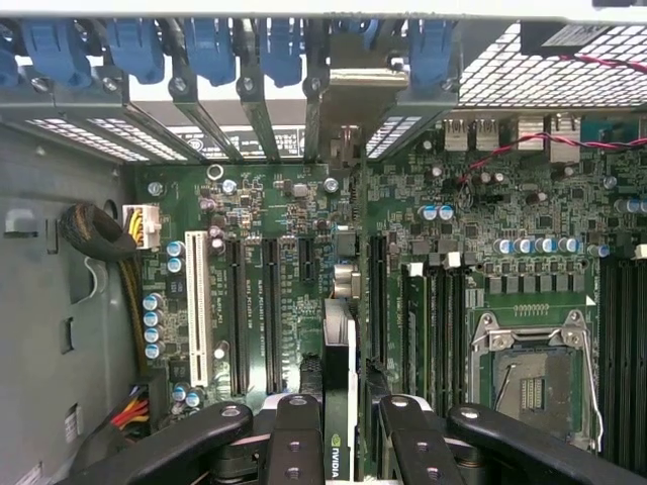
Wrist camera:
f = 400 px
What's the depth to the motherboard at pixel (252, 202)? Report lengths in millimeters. I'd estimate 229 millimeters.
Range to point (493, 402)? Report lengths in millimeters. Estimated at 241 millimeters.
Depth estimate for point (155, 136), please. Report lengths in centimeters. 16.1 centimeters, roughly.
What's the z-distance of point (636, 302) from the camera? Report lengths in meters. It's roughly 0.243 meters from the lens.
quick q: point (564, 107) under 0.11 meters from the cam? no
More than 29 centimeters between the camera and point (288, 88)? no
